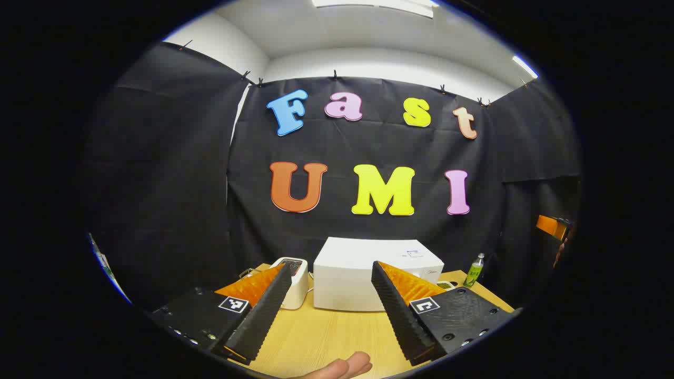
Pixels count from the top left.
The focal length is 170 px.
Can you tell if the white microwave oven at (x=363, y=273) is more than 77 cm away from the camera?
no
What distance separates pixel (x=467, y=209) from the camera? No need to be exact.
I'd say 76 cm.
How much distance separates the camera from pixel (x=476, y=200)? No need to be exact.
Its depth is about 75 cm.
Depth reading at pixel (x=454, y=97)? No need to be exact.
Roughly 82 cm.
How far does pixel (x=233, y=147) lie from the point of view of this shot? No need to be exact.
Approximately 83 cm.
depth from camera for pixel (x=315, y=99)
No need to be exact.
Roughly 86 cm from the viewpoint.
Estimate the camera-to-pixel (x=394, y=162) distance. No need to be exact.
I'd estimate 83 cm.
